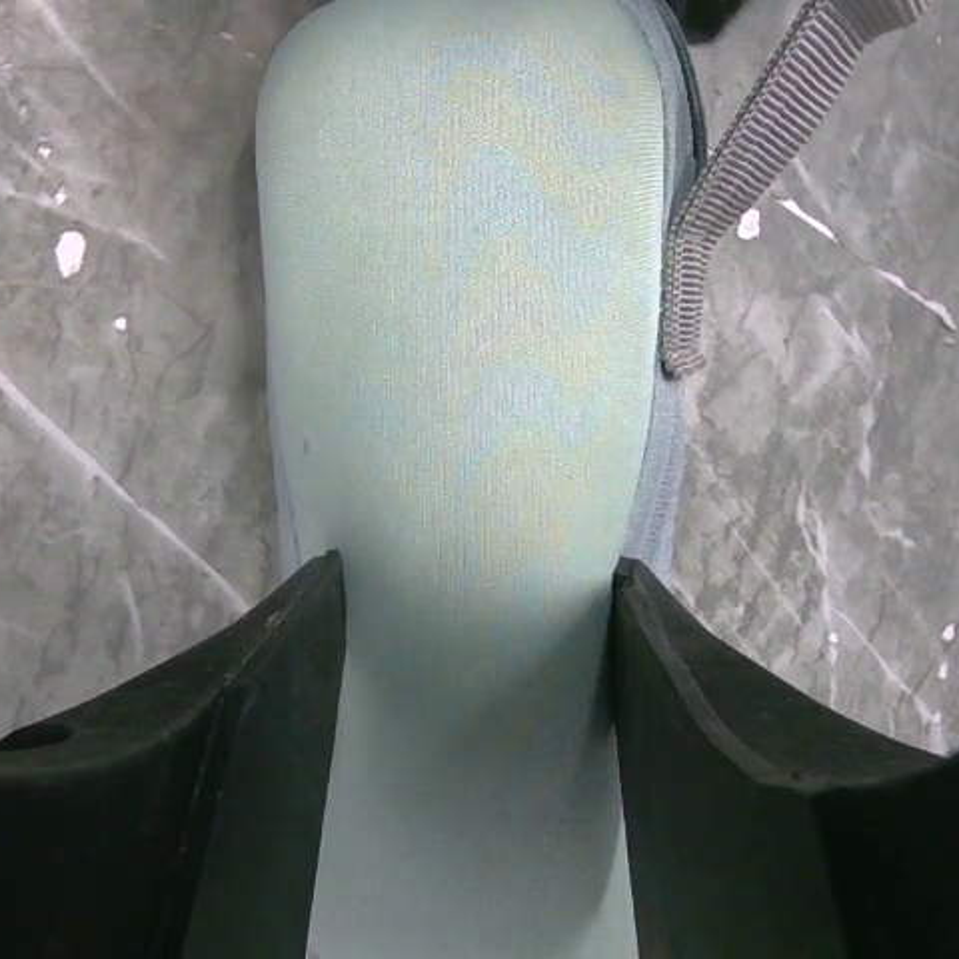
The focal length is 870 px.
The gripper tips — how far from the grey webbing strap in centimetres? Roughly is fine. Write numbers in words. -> Ten centimetres
